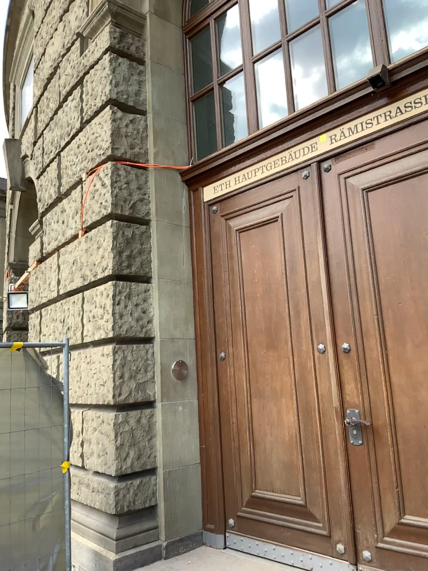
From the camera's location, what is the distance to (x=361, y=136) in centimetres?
318

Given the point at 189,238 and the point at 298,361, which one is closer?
the point at 298,361

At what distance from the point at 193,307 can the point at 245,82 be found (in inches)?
77.6

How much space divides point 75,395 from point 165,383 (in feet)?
2.56

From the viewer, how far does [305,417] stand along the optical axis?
331cm

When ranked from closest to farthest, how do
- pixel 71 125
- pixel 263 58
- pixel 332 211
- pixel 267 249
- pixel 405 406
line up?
pixel 405 406
pixel 332 211
pixel 267 249
pixel 263 58
pixel 71 125

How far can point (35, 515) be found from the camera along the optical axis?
11.4 feet

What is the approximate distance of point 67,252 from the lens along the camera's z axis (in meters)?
4.56

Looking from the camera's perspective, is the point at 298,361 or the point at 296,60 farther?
the point at 296,60

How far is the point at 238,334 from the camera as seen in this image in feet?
12.6

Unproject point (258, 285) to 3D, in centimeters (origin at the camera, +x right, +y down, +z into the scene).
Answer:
(34, 1, 372)

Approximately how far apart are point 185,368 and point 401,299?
190 cm

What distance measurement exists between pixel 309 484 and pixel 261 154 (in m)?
2.46

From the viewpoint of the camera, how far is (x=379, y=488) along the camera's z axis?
2.91 meters

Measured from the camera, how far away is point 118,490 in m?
3.53

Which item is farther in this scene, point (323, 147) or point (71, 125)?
point (71, 125)

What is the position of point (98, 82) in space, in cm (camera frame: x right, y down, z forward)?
(-108, -186, 441)

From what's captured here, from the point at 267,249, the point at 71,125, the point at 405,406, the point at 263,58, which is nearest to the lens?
the point at 405,406

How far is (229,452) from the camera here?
148 inches

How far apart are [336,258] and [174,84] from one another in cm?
243

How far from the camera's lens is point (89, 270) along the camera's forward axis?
163 inches

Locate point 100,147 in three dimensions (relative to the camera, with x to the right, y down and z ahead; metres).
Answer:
(-1.02, -1.22, 4.25)

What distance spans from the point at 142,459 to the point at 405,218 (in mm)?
2598
